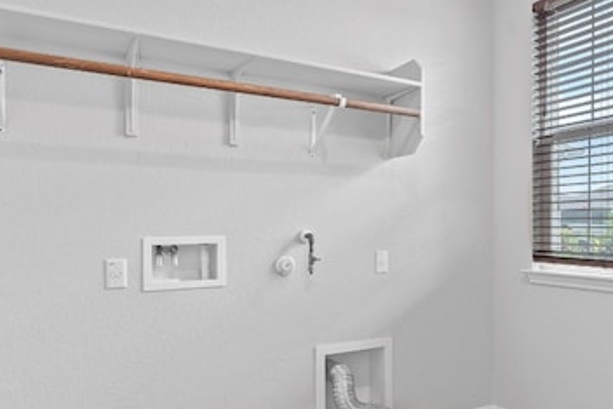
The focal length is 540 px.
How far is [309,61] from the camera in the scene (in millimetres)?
2286

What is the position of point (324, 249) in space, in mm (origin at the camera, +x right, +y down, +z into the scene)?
(94, 215, 2515)

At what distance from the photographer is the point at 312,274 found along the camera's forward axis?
8.13 ft

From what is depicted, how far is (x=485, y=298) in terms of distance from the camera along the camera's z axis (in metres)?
2.92

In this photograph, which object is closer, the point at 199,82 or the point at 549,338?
the point at 199,82

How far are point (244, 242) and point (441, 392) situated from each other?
1.36 metres

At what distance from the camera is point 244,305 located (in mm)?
2356

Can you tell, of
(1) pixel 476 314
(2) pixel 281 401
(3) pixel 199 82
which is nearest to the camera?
(3) pixel 199 82

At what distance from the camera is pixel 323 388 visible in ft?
8.09

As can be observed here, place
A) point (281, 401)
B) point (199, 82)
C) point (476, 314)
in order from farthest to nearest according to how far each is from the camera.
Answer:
point (476, 314), point (281, 401), point (199, 82)

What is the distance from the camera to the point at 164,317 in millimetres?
2234

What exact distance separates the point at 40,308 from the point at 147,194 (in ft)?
1.79

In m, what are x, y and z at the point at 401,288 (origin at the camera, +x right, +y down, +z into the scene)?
(0.49, 0.43, 2.69)

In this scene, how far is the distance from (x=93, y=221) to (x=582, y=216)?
2.15 m

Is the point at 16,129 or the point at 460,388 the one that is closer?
the point at 16,129

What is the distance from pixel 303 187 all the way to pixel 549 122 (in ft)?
4.36

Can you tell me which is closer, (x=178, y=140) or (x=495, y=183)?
(x=178, y=140)

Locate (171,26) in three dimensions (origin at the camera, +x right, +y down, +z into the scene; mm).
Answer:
(-510, -693, 2318)

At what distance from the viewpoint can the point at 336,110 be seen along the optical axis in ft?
8.37

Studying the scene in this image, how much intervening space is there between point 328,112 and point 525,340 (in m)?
1.59

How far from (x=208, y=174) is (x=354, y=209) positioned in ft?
2.28

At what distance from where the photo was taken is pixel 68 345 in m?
2.10

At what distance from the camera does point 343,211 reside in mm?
2565
